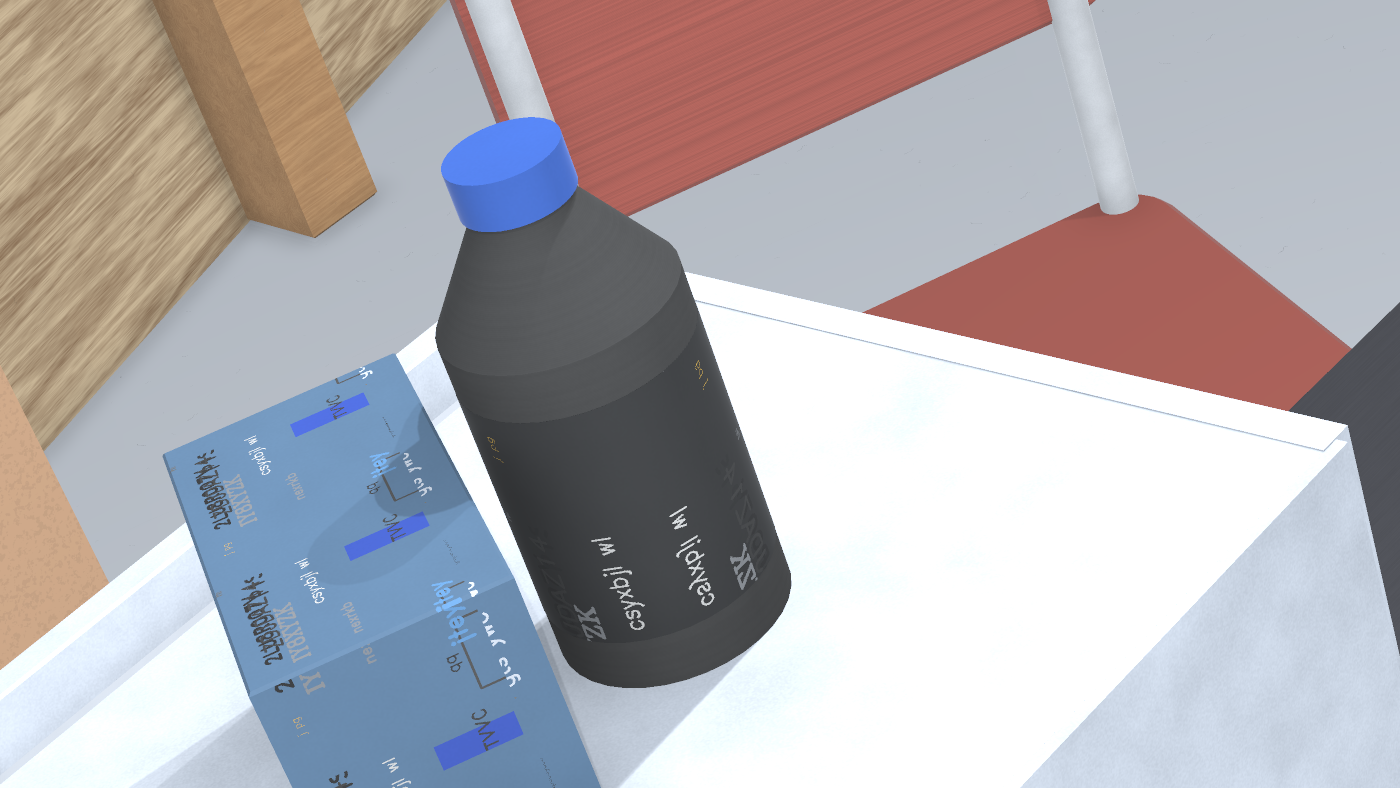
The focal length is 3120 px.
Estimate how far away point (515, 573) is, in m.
0.84
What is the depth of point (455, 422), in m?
0.92
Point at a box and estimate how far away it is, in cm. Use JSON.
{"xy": [371, 597], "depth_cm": 70.7}
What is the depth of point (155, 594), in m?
0.93
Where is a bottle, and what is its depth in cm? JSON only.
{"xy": [602, 419], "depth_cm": 74.0}
